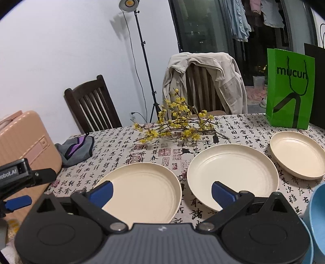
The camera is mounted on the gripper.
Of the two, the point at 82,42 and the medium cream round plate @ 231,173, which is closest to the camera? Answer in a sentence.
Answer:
Of the two, the point at 82,42 and the medium cream round plate @ 231,173, the one nearest the camera is the medium cream round plate @ 231,173.
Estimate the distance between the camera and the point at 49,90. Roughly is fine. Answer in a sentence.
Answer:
The point at 49,90 sits 55 centimetres from the camera.
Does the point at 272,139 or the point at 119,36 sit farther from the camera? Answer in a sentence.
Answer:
In this photo, of the point at 272,139 and the point at 119,36, the more distant one is the point at 119,36.
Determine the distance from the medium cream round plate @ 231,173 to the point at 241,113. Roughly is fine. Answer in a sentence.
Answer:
The distance separating the medium cream round plate @ 231,173 and the point at 241,113 is roughly 97 centimetres.
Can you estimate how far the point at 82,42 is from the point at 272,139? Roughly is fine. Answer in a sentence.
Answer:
Measured point to point, the point at 272,139 and the point at 82,42 are 119 centimetres apart.
